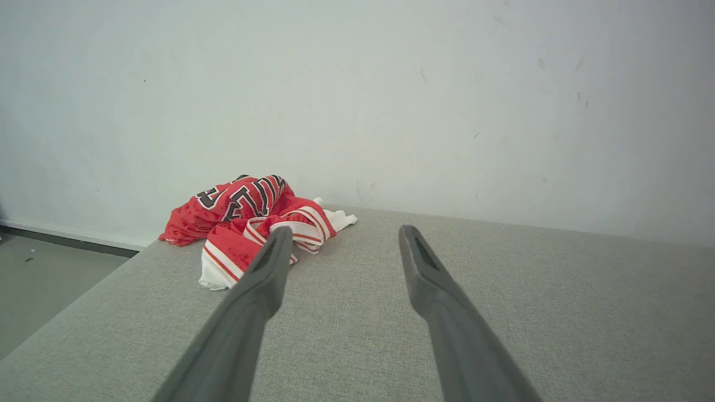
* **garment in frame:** yep
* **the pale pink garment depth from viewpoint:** not in this picture
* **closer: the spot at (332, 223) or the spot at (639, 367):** the spot at (639, 367)
